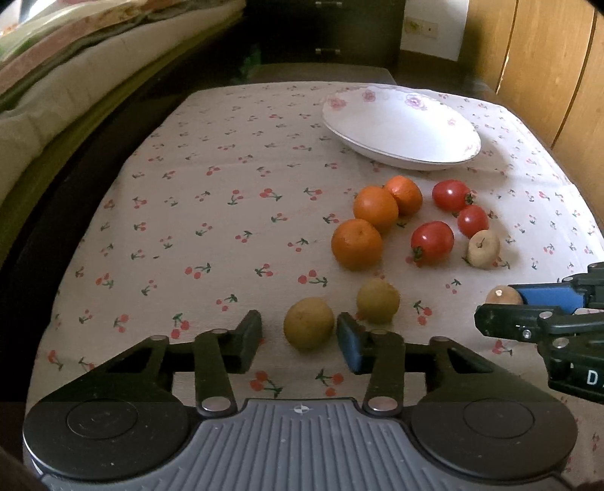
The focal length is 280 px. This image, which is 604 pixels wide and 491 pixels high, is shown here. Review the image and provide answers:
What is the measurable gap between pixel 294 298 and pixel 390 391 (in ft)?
0.389

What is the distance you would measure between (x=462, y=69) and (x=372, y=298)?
155.0 cm

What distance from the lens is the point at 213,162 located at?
0.262 meters

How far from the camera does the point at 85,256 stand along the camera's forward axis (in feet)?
0.627

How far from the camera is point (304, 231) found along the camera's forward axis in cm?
21.2

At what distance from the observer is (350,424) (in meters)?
0.054

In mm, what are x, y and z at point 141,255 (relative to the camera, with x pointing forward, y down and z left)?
(194, 0, 124)

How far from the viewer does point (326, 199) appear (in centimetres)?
23.2

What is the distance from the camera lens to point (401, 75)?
108.5 centimetres

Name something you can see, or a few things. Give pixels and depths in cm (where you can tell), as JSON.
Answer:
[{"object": "small brown longan", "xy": [308, 328], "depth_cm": 14.7}, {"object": "pale longan", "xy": [483, 249], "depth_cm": 17.6}, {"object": "bed", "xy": [56, 94]}, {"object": "white flowered plate", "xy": [402, 128], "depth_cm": 29.7}, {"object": "cherry-print cloth", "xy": [211, 211], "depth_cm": 22.4}]

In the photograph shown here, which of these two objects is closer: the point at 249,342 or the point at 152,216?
the point at 249,342

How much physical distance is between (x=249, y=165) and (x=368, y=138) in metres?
0.130

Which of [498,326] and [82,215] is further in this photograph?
[82,215]

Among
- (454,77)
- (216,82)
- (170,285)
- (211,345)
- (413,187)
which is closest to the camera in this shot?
(211,345)

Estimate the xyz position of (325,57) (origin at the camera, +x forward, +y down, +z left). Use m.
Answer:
(0.865, -0.738, -0.089)

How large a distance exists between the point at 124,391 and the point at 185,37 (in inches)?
21.88

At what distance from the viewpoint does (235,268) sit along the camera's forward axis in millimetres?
192

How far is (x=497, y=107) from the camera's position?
36.9 cm
